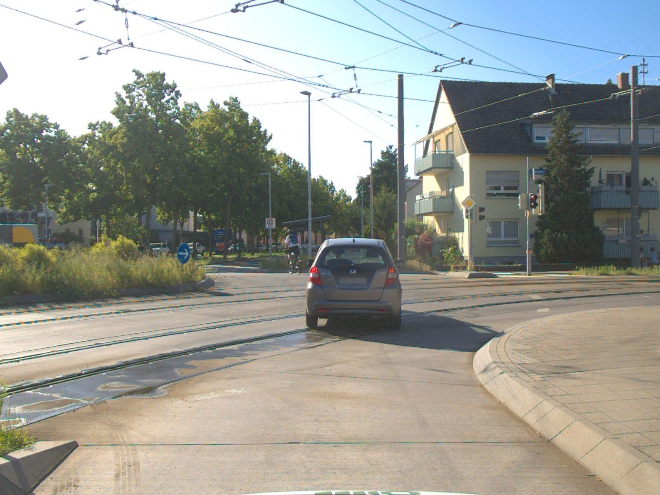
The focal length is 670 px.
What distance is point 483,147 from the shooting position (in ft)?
131

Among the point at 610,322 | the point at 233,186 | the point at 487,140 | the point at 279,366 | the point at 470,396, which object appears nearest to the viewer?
the point at 470,396

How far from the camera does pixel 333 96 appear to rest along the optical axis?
20.7 metres

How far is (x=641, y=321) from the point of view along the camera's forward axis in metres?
10.6

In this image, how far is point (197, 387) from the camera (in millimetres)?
7153

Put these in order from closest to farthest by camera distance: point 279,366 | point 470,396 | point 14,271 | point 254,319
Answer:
point 470,396 → point 279,366 → point 254,319 → point 14,271

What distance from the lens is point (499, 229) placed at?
132 feet

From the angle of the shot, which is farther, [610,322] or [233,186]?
[233,186]

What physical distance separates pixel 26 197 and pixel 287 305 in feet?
133

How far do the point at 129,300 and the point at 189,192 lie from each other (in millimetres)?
34933

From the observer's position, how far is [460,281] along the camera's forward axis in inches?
906

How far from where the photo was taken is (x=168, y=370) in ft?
26.1

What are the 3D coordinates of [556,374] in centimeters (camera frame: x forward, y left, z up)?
(696, -237, -126)

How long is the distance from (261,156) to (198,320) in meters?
53.6

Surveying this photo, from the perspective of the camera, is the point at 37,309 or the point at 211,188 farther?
the point at 211,188

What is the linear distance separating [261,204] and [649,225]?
39.9 m

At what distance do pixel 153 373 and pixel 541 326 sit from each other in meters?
6.23

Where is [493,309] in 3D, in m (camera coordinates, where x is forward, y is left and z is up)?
(14.54, -3.59, -1.30)

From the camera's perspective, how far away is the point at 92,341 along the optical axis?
1009 centimetres

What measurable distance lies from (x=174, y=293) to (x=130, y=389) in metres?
11.1

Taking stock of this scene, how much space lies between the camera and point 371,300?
10.9 metres

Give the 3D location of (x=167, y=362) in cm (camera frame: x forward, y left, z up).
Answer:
(838, 204, -138)

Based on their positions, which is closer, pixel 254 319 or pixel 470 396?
pixel 470 396
